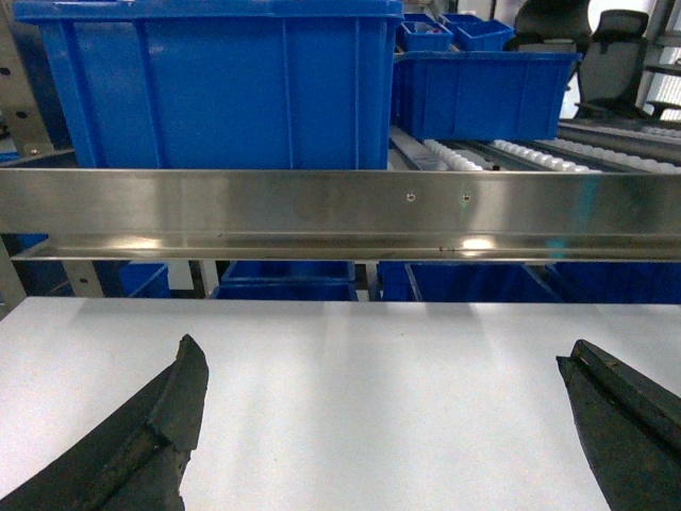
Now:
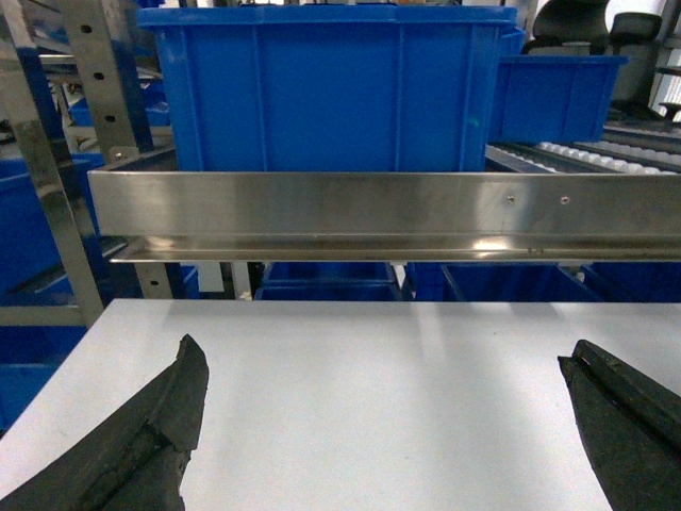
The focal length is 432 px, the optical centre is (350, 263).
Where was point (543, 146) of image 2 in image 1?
[495, 144]
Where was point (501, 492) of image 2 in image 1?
[364, 496]
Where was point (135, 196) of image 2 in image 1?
[29, 193]
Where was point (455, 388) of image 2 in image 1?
[348, 389]
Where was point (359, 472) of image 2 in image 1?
[225, 473]
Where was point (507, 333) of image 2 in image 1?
[416, 334]
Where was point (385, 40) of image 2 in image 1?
[269, 35]
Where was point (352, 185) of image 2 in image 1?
[246, 183]
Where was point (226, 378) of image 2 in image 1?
[118, 377]
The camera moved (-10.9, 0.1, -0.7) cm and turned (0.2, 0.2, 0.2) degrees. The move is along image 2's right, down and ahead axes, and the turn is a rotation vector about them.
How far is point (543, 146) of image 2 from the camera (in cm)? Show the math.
Match in image 1: (495, 144)
Lens distortion: small
Corrected for the turn = (495, 144) rotated by (-0.2, -0.2, -0.2) degrees = (493, 145)
Disparity in x = 493 - 543 = -50 px
Pixels from centre = 493 - 350 = 143 px
Depth = (focal length * move right - pixels from centre * move ahead) / disparity = (432 * (-10.9) - 143 * (-0.7)) / (-50) = (-4708.8 - (-100.1)) / (-50) = -4608.7 / (-50) = 92.2 cm
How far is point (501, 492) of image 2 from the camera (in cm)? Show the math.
Match in image 1: (364, 496)
Lens distortion: small
Corrected for the turn = (364, 496) rotated by (-0.2, -0.2, -0.2) degrees = (363, 498)
Disparity in x = 363 - 501 = -138 px
Pixels from centre = 363 - 350 = 13 px
Depth = (focal length * move right - pixels from centre * move ahead) / disparity = (432 * (-10.9) - 13 * (-0.7)) / (-138) = (-4708.8 - (-9.1)) / (-138) = -4699.7 / (-138) = 34.1 cm
